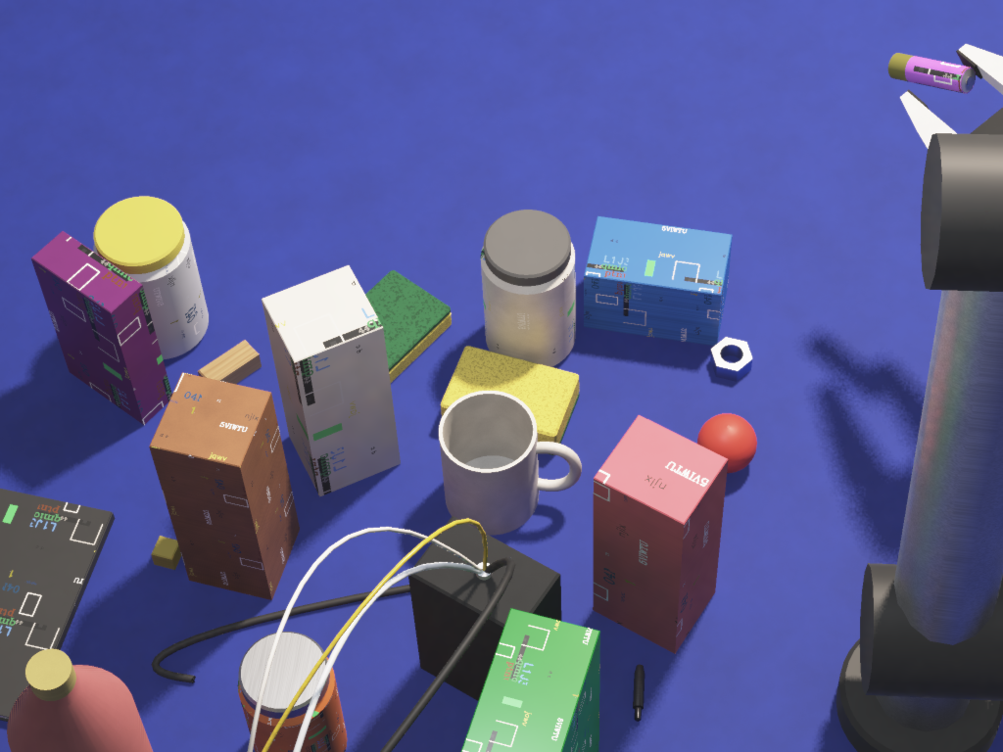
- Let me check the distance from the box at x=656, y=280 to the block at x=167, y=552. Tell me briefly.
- About 1.6 feet.
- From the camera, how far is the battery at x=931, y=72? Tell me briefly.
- Depth: 5.7 feet.
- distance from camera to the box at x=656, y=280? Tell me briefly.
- 6.2 feet or so.
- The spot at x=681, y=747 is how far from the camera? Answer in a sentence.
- The depth is 5.6 feet.
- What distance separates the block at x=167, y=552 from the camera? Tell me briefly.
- Somewhere near 5.9 feet.
